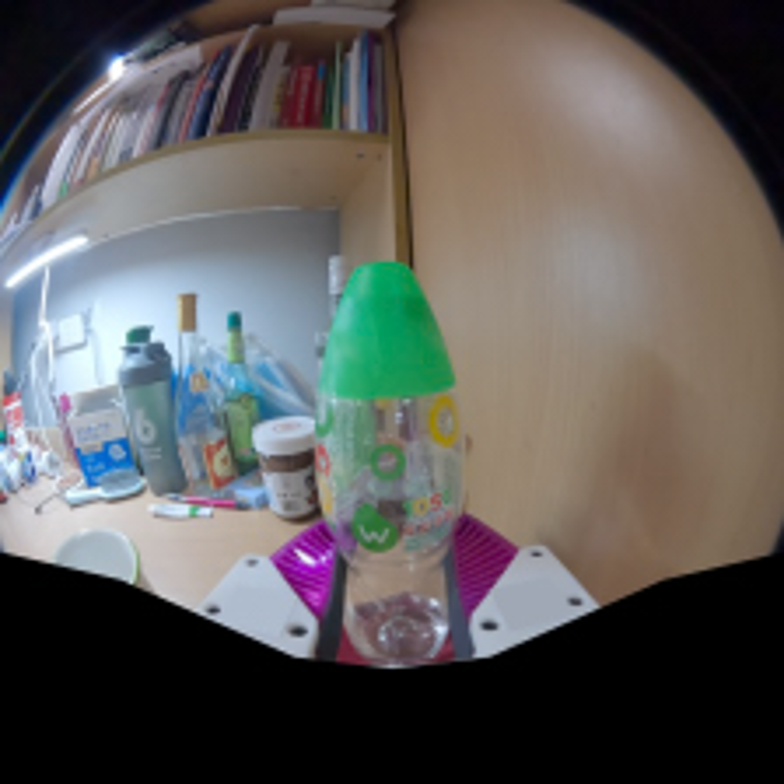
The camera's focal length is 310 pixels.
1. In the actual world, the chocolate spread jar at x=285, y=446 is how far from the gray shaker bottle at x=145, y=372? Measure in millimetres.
225 mm
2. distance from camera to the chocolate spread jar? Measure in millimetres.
299 mm
